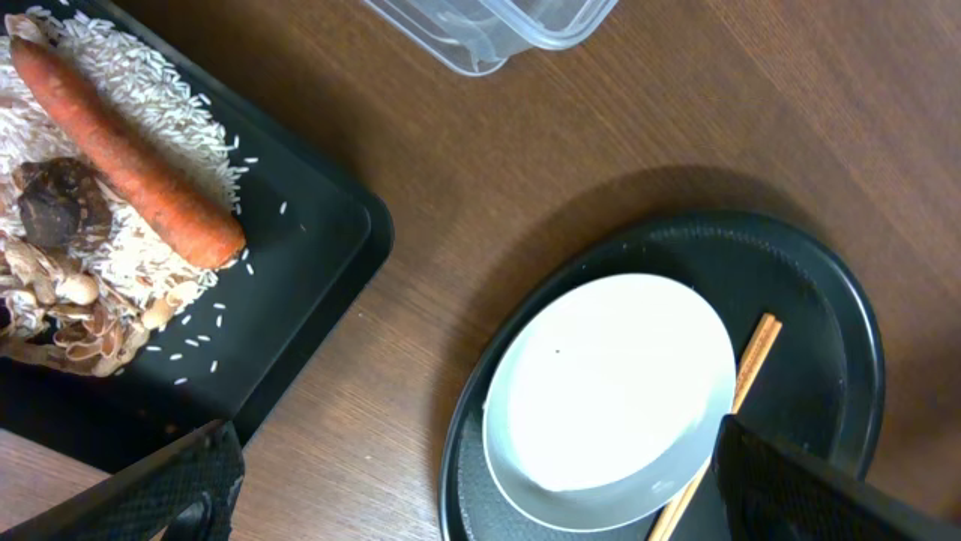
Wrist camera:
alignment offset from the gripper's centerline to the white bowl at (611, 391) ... right 9.2cm and down 15.4cm
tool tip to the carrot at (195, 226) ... 19.5cm
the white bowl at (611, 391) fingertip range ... 26.9cm
